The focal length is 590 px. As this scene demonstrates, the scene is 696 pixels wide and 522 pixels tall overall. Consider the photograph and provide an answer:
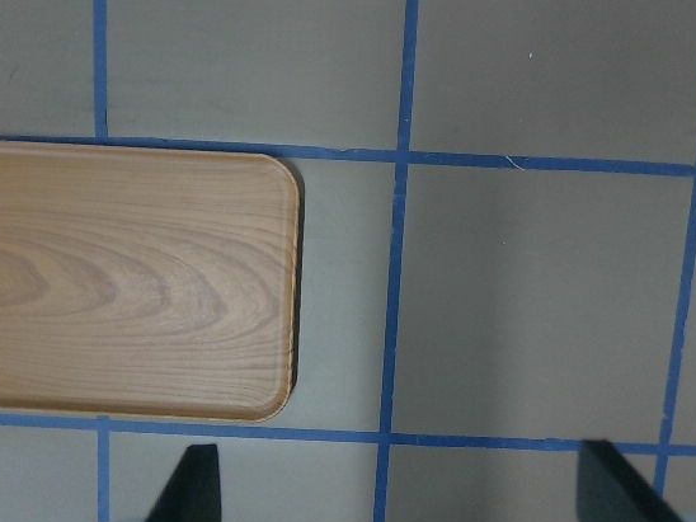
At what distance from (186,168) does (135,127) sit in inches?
2.04

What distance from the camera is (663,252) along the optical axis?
48.9 centimetres

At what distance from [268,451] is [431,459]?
14.2 centimetres

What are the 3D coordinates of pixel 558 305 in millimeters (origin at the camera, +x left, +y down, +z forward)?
(-177, 37, 496)

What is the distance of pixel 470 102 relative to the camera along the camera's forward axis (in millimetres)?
470

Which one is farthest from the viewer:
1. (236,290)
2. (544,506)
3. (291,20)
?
(544,506)

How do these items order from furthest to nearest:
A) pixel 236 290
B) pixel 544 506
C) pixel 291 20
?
pixel 544 506, pixel 236 290, pixel 291 20

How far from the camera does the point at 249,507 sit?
52.5cm

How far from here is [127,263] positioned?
0.489 meters

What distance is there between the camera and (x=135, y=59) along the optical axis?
0.465 m

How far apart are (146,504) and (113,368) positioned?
0.127m

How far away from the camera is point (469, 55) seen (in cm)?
46.4

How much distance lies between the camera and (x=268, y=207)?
48.2 centimetres

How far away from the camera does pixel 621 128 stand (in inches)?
18.61

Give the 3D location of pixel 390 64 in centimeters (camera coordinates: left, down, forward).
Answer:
(-3.4, -15.7, 46.5)

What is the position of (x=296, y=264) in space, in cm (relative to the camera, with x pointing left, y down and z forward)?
(4.3, 0.3, 48.9)

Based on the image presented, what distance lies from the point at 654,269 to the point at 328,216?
0.276 meters

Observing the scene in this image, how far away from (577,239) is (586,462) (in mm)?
374

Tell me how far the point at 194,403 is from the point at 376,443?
16.0cm

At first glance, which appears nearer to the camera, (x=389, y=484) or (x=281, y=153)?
(x=281, y=153)

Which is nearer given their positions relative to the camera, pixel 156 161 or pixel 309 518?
pixel 156 161

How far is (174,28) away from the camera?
18.15 inches
